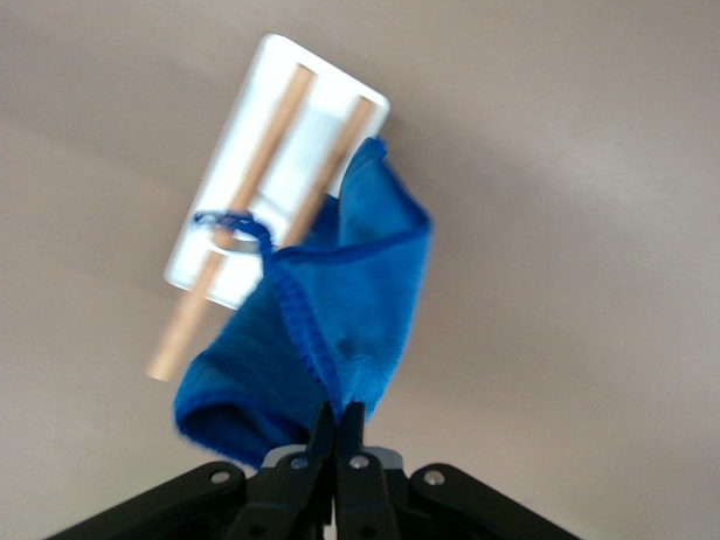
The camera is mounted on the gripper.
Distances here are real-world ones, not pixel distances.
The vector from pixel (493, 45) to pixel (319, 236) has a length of 21.8 cm.
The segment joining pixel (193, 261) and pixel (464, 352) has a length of 30.2 cm.
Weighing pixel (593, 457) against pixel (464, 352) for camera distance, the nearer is pixel (464, 352).
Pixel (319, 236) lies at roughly 32.5 cm from the camera.
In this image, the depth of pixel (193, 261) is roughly 42.5 cm.
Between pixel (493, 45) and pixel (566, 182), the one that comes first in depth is pixel (493, 45).
